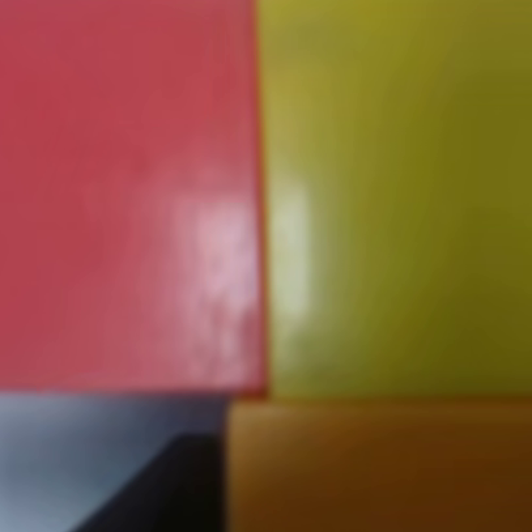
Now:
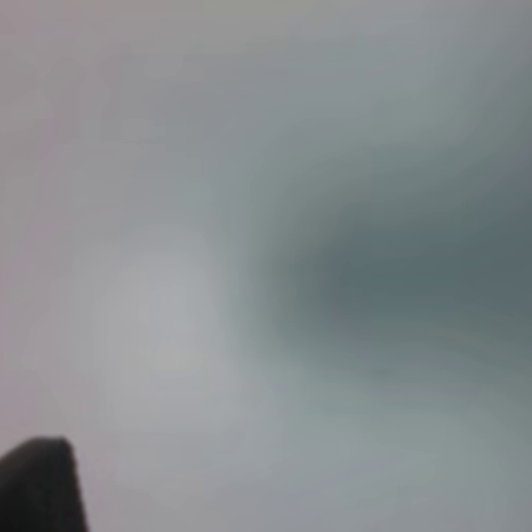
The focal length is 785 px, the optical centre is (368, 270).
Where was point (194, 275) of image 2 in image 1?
out of view
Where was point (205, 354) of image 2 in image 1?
out of view
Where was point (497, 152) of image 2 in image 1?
out of view
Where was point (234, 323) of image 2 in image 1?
out of view
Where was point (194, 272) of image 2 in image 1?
out of view
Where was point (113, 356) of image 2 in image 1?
out of view
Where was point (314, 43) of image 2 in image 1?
out of view
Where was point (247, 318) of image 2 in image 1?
out of view
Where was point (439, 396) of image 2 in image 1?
out of view
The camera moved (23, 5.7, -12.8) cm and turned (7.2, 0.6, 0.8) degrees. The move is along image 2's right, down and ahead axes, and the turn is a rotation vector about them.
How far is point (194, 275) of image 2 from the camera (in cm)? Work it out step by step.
Match in image 1: out of view, so can't triangulate
Depth ~ 23.5 cm
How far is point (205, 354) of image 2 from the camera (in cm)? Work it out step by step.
Match in image 1: out of view, so can't triangulate
Depth ~ 23.7 cm
